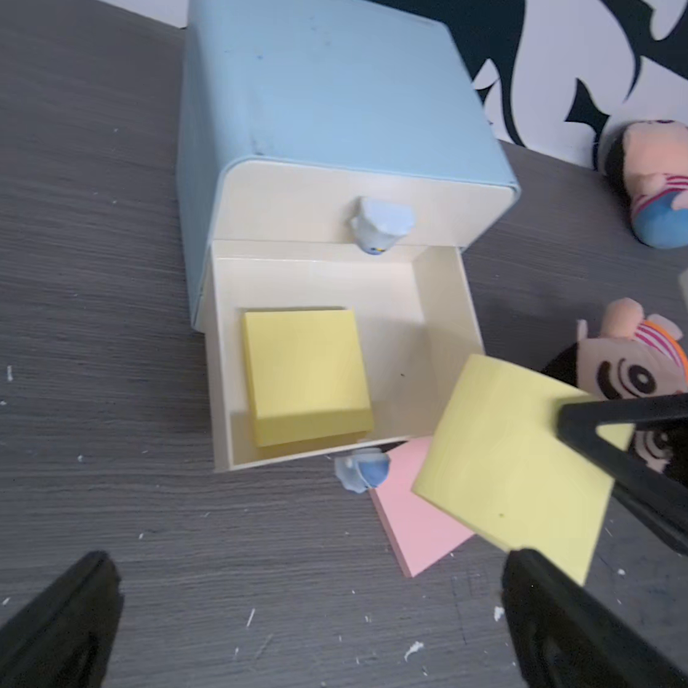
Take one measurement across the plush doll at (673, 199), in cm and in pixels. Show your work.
True size ≈ 16.1 cm
Edge pixels: (658, 120), (683, 245)
Size in the image = sqrt((683 - 658)^2 + (245 - 120)^2) = 127 px
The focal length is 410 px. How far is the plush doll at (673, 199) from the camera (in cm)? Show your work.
Depth = focal length * true size / size in the image = 410 * 16.1 / 127 = 52.0 cm
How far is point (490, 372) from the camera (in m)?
0.204
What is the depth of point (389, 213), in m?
0.209
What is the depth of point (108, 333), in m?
0.287
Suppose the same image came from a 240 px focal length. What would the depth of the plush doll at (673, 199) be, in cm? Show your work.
Depth = focal length * true size / size in the image = 240 * 16.1 / 127 = 30.4 cm
